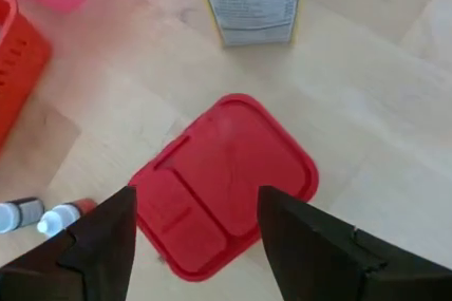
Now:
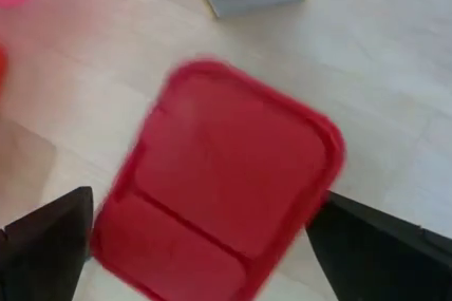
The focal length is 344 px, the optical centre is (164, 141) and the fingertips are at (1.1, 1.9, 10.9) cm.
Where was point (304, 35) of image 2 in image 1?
[289, 69]
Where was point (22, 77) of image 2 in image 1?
[62, 69]
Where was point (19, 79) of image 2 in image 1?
[59, 71]
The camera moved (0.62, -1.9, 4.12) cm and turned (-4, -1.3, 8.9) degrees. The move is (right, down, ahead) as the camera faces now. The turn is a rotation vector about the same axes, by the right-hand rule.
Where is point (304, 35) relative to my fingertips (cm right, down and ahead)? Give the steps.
Same point in image 1: (289, 69)
Lens distortion: small
Without the rotation = (289, 69) rotated by (4, 1.3, -8.9) degrees = (285, 23)
Shift in x = 285 - 304 = -19 px
Pixels from centre = 285 - 164 = 121 px
Depth = (focal length * move right - pixels from centre * move ahead) / shift = (344 * 0.62 - 121 * 4.12) / (-19) = (213.28 - 498.52) / (-19) = -285.24 / (-19) = 15.0 cm
Right of the camera = (x - centre x) * depth / focal length = (304 - 164) * 15.0 / 344 = 6.1 cm
Down from the camera = (y - centre y) * depth / focal length = (35 - 141) * 15.0 / 344 = -4.6 cm
Offset = (right, down, depth) - fingertips = (6.1, -4.6, 15.0) - (1.1, 1.9, 10.9) = (5.0, -6.5, 4.1) cm
Between the fingers? no
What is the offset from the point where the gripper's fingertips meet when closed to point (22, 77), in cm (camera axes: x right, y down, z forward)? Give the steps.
Same point in image 1: (62, 69)
Lens distortion: small
Without the rotation = (62, 69) rotated by (4, 1.3, -8.9) degrees = (57, 61)
Shift in x = 57 - 22 = 35 px
Pixels from centre = 57 - 164 = -107 px
Depth = (focal length * move right - pixels from centre * move ahead) / shift = (344 * 0.62 - (-107) * 4.12) / 35 = (213.28 - (-440.84)) / 35 = 654.12 / 35 = 18.7 cm
Right of the camera = (x - centre x) * depth / focal length = (22 - 164) * 18.7 / 344 = -7.7 cm
Down from the camera = (y - centre y) * depth / focal length = (77 - 141) * 18.7 / 344 = -3.5 cm
Offset = (right, down, depth) - fingertips = (-7.7, -3.5, 18.7) - (1.1, 1.9, 10.9) = (-8.8, -5.4, 7.8) cm
Between the fingers? no
